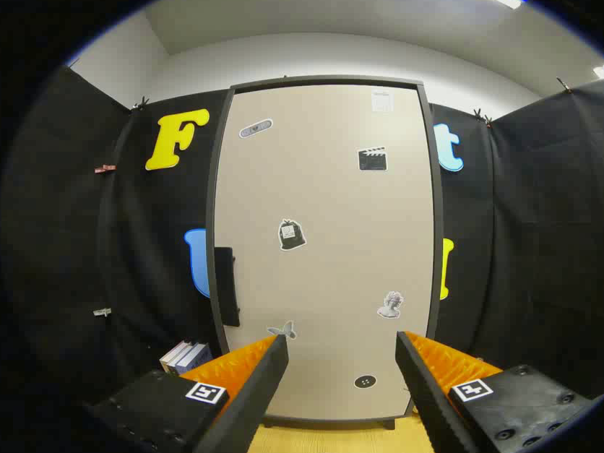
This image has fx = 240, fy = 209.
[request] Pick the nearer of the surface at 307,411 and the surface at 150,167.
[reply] The surface at 307,411.
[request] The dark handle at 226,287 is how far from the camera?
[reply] 0.382 meters.
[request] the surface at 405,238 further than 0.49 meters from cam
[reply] No.
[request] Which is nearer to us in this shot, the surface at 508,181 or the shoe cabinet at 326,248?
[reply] The shoe cabinet at 326,248.
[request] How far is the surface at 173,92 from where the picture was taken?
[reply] 0.911 meters.
